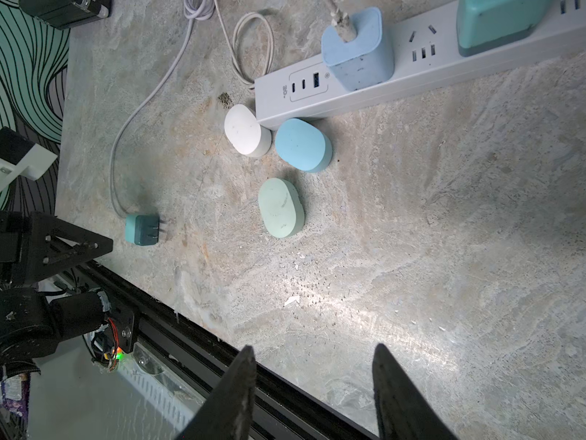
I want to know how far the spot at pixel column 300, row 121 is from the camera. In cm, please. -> 23.9
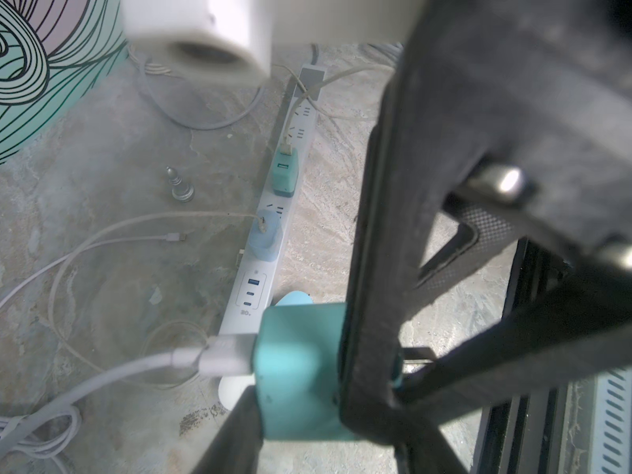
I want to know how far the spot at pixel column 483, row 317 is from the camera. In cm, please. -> 33.1
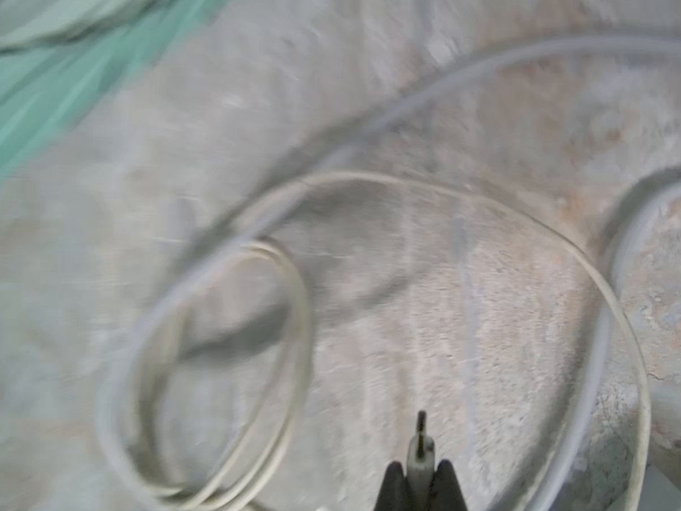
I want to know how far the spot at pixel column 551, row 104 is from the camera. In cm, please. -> 17.0
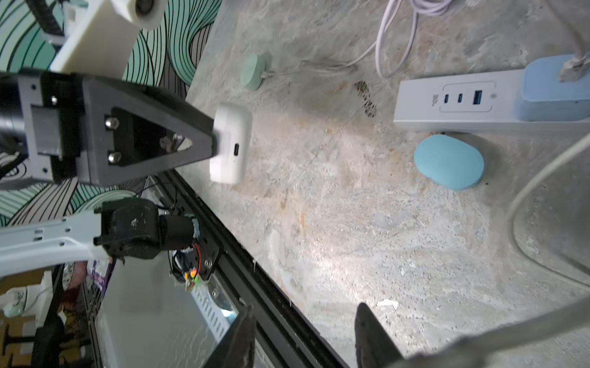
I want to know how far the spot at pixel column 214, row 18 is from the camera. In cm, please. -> 62.2
